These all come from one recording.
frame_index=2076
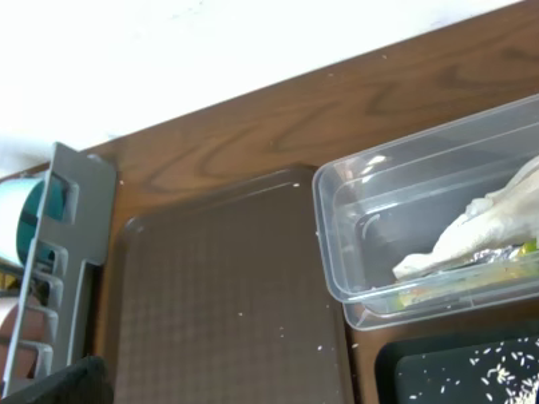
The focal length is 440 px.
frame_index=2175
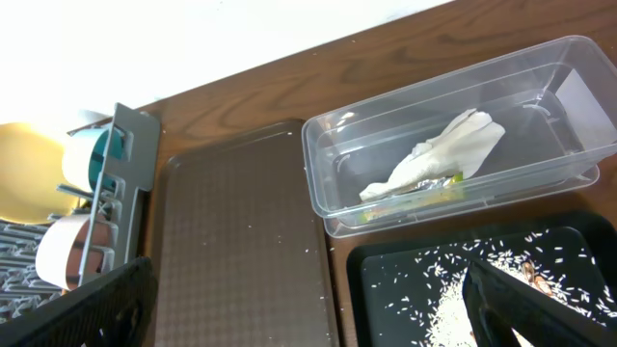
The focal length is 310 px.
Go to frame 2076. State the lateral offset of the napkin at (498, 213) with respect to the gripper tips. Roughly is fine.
right by 16 cm
